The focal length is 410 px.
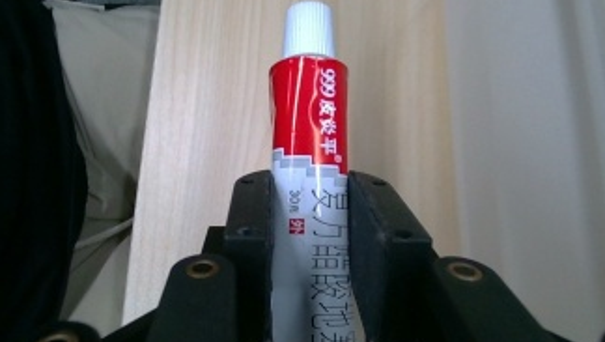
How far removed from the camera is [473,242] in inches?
8.19

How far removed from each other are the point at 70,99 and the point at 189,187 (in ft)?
0.535

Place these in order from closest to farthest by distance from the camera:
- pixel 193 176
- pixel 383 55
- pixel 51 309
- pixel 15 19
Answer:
1. pixel 193 176
2. pixel 383 55
3. pixel 51 309
4. pixel 15 19

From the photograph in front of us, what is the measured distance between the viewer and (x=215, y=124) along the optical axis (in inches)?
8.81

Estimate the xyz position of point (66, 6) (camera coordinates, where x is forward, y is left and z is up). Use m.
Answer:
(0.329, 0.202, 0.140)

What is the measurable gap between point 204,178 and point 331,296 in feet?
0.490

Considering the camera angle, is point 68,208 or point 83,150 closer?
point 68,208

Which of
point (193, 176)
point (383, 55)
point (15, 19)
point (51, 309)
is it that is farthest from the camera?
point (15, 19)

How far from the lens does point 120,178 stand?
31.8 cm

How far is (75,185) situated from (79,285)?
0.242 feet

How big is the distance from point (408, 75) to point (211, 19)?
0.120 meters

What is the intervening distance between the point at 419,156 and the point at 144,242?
0.503 ft

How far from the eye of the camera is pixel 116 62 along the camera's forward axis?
0.312m

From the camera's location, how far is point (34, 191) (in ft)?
0.847

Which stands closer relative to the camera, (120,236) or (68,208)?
(68,208)

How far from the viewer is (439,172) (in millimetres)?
224

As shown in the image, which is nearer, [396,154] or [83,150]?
[396,154]

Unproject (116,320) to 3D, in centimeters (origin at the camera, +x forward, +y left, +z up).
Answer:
(27.9, 13.3, -10.7)

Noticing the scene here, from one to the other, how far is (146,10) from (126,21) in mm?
24

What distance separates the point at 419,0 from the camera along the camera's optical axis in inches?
9.84

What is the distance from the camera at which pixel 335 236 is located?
83 mm

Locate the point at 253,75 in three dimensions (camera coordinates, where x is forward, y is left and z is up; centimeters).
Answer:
(23.2, 2.9, 5.5)

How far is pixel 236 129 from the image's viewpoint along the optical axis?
22.4 cm
